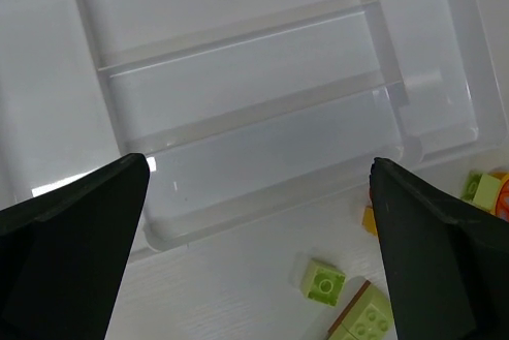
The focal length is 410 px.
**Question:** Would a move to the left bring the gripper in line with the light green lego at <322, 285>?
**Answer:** no

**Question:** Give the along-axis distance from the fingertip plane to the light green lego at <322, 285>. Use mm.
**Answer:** Roughly 39 mm.

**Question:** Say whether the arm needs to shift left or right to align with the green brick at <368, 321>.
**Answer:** Going by the photo, right.

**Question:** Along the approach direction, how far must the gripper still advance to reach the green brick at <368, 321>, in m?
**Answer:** Around 0.011 m forward.

